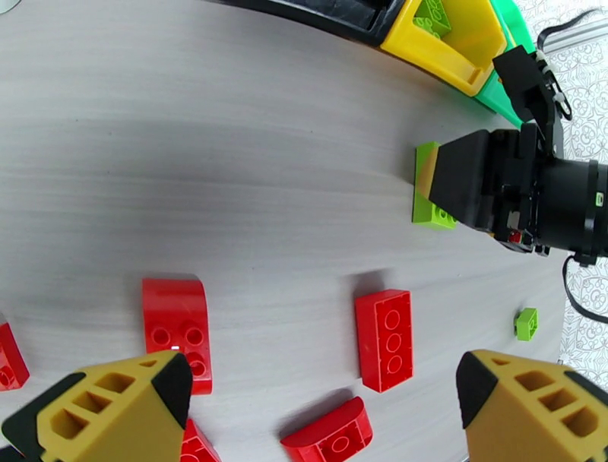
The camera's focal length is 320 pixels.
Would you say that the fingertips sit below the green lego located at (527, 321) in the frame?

yes

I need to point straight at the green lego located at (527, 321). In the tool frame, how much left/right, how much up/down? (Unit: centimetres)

right 26.7cm / down 16.9cm

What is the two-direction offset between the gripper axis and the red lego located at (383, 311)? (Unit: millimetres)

right 42mm / down 51mm

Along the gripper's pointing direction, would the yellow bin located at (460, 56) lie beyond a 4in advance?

yes

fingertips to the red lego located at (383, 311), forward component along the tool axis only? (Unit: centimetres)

8.6cm

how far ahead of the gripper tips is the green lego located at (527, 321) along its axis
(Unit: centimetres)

16.6cm

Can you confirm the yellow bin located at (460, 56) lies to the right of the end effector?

yes

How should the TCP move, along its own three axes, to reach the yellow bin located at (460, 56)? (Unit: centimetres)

right 12.3cm / up 11.0cm / forward 20.0cm

